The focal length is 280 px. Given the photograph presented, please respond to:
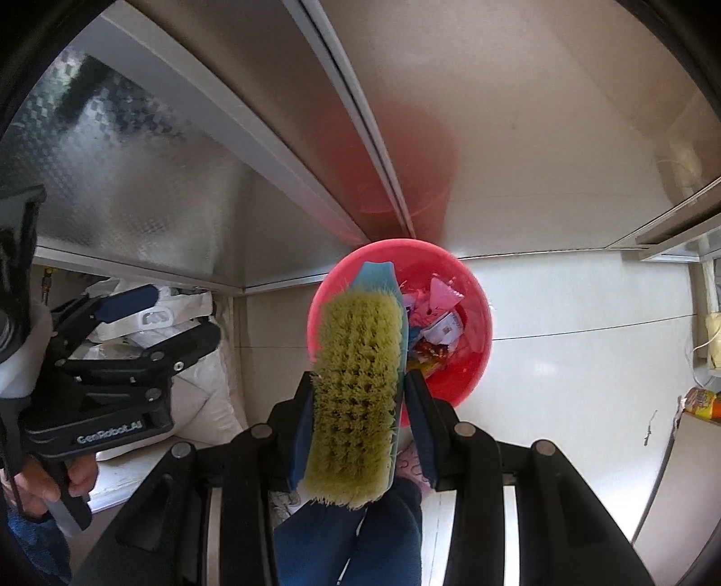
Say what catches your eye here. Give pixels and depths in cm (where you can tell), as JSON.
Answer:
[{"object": "pink wrapper", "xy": [444, 291], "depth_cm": 33.5}, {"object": "red basin", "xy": [469, 361]}]

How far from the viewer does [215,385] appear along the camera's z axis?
459 millimetres

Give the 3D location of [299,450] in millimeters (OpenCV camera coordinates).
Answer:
(-19, 44, 75)

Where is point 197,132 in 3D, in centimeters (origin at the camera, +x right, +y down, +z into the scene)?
(-9.0, -9.4, 10.7)

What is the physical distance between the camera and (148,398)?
7.8 centimetres

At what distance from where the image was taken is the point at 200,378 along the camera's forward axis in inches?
17.54

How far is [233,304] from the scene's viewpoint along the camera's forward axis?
58.9cm

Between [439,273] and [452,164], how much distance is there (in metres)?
0.161

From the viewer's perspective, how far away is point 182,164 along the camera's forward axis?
0.438 feet

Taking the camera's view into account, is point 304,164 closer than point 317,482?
No

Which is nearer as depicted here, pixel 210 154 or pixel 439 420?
pixel 439 420

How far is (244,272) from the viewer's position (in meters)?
0.423

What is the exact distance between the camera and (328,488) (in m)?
0.088

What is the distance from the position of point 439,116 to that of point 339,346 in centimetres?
13.4

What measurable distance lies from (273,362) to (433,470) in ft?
1.773

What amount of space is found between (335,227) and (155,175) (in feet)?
0.606

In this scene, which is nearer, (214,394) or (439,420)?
(439,420)

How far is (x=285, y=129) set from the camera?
12.7 centimetres
